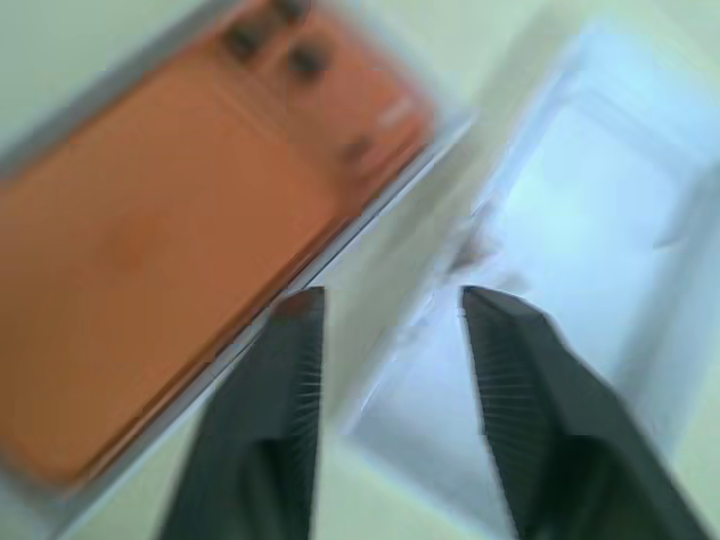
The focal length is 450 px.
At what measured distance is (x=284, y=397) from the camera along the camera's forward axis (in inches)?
2.51

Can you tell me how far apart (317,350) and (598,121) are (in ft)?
0.650

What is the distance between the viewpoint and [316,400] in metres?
0.074

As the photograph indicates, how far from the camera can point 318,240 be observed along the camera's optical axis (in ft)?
0.495

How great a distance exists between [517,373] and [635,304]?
0.529ft

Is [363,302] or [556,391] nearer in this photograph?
[556,391]

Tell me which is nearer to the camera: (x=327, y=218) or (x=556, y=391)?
(x=556, y=391)

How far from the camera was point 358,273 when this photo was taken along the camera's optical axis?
0.548ft

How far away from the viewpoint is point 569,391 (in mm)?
63

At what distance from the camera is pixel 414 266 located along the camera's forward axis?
17.4 centimetres

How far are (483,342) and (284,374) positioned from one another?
0.040 meters

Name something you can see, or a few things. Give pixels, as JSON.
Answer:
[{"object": "lid", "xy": [566, 284]}, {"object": "phone", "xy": [169, 260]}, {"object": "white box", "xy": [65, 516]}]

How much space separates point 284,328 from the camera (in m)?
0.077

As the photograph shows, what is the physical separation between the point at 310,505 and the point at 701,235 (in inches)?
9.00

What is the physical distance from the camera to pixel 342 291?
0.164 meters

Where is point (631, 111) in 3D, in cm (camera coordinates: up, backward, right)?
(7.7, -21.6, 13.1)

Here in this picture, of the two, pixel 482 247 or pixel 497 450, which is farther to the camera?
pixel 482 247

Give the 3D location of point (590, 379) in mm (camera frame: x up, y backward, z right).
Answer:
(-16, -66, 34)
